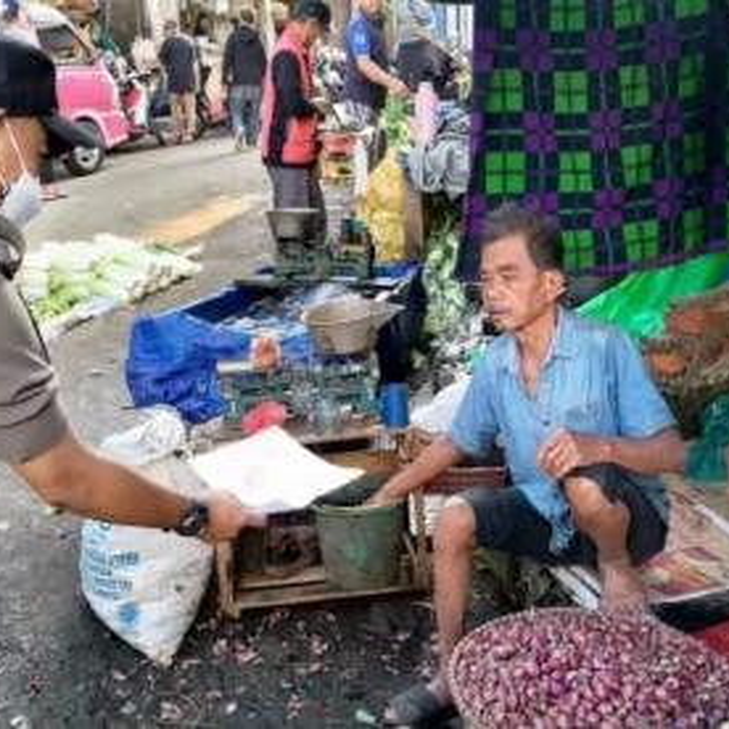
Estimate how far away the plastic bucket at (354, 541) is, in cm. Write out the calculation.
Endpoints: (316, 533), (406, 533)
Actual span ≈ 29.9 cm
Apparent span = 406 - 316 = 90 px
Focal length ≈ 1180 px
Depth = focal length × actual span / apparent span = 1180 × 29.9 / 90 = 392.0 cm
